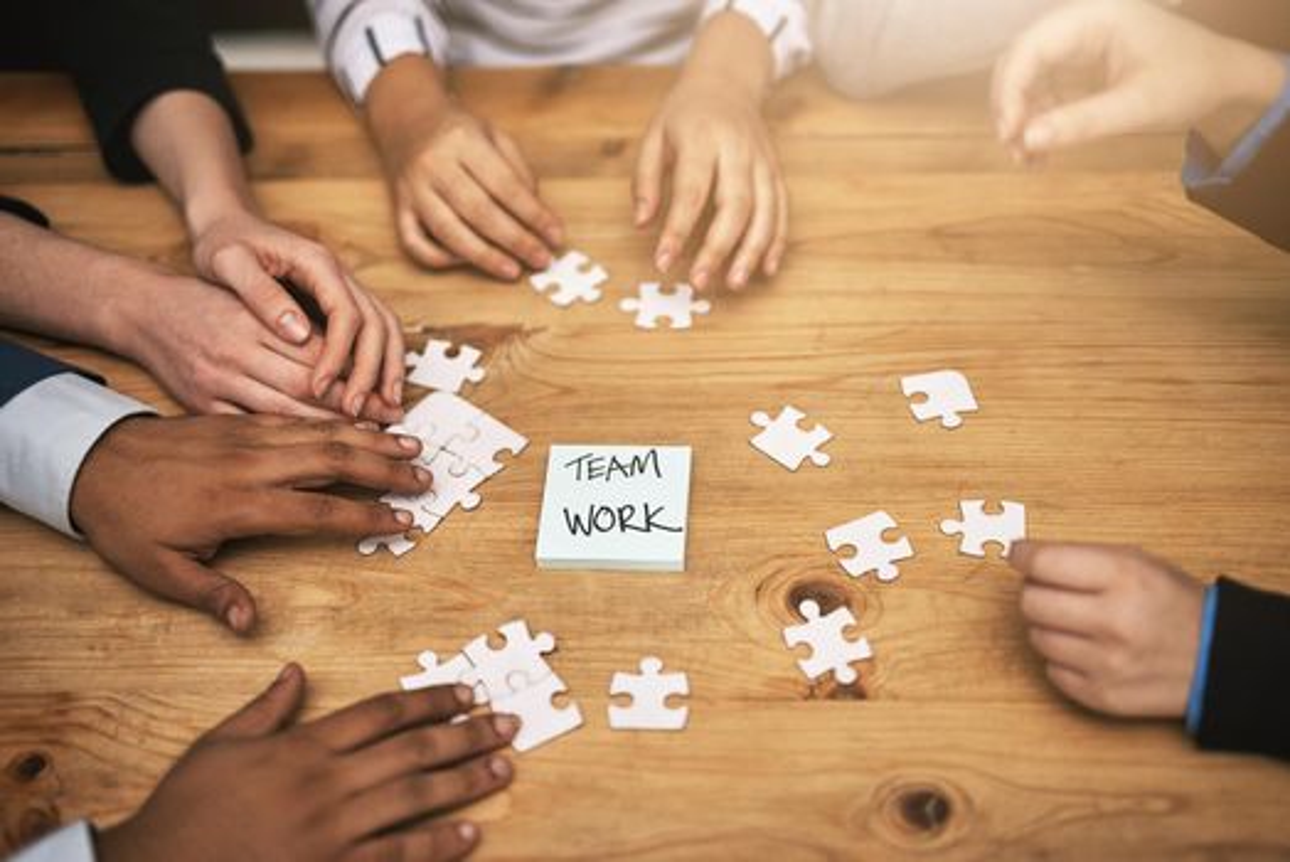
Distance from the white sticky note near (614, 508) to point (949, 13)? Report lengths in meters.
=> 0.411
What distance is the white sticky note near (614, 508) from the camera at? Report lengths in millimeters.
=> 906
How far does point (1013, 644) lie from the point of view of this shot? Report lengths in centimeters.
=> 85.4
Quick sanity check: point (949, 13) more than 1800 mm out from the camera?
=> nope
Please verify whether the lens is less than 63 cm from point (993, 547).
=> nope
